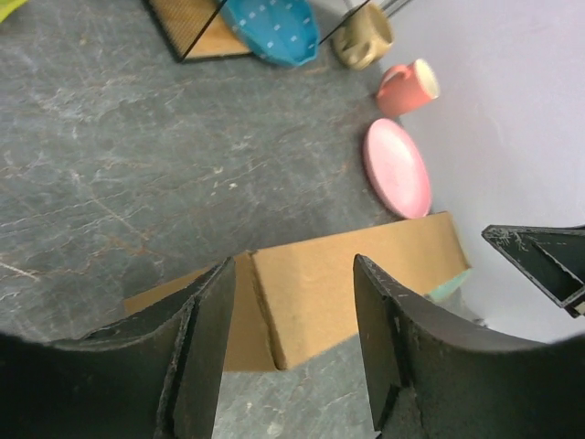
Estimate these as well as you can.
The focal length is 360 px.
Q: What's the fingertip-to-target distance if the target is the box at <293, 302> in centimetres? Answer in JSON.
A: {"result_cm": 4.5}
